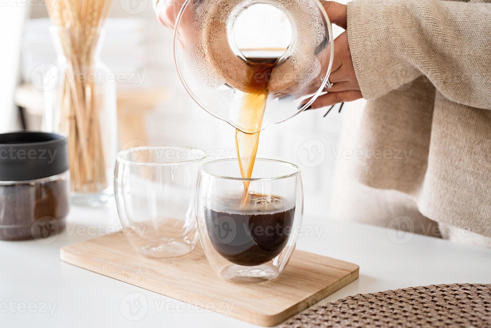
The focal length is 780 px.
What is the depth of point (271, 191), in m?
0.62
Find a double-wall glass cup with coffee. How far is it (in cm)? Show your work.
Pixel: (249, 218)
Opposite edges: (246, 282), (257, 158)
Span in pixels = √((257 - 246)² + (282 - 158)²) = 124 px
True span ≈ 10.1 cm
Depth = focal length × true span / span in pixels = 780 × 10.1 / 124 = 63.5 cm
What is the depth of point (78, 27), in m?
0.87
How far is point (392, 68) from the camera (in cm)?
69.5
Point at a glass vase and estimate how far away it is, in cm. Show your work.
Pixel: (85, 112)
Opposite edges: (76, 28), (94, 204)
Span in pixels = √((94 - 76)² + (204 - 28)²) = 177 px
True span ≈ 20.2 cm
Depth = focal length × true span / span in pixels = 780 × 20.2 / 177 = 89.0 cm
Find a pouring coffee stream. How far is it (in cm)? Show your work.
Pixel: (251, 118)
Opposite edges: (242, 204), (260, 58)
Span in pixels = √((260 - 242)² + (204 - 58)²) = 147 px
True span ≈ 12.5 cm
Depth = focal length × true span / span in pixels = 780 × 12.5 / 147 = 66.3 cm
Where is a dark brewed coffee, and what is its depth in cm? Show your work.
Pixel: (250, 228)
Opposite edges: (209, 234), (292, 223)
Span in pixels = √((292 - 209)² + (234 - 223)²) = 84 px
True span ≈ 6.8 cm
Depth = focal length × true span / span in pixels = 780 × 6.8 / 84 = 63.1 cm
